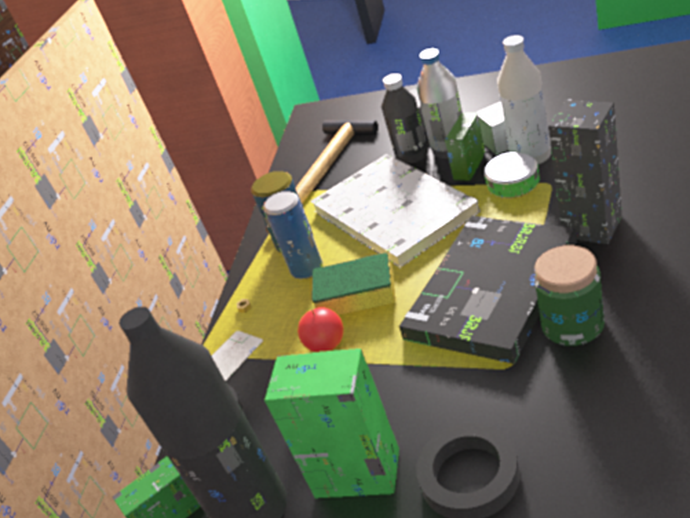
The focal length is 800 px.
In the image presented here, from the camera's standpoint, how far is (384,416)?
900 mm

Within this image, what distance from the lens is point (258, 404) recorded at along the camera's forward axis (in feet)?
3.506

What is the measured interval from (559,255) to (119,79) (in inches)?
43.63

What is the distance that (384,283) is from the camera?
112.8 cm

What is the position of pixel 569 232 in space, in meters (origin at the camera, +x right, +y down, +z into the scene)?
(0.318, -0.038, 1.116)

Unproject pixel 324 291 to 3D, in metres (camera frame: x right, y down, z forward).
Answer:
(-0.029, 0.046, 1.151)

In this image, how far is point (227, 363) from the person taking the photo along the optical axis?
1.146 metres

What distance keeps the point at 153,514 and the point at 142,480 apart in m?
0.041

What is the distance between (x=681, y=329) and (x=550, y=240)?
229 millimetres

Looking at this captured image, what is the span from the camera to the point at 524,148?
1299mm

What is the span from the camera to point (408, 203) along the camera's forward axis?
1.289m

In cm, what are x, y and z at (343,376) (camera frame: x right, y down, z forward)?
(-0.1, 11.9, 81.6)

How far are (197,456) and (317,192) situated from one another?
0.701 metres

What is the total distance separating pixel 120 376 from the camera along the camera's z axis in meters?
1.587

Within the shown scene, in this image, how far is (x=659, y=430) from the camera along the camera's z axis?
0.861m

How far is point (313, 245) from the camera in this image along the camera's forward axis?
122.4cm

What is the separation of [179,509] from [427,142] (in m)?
0.799
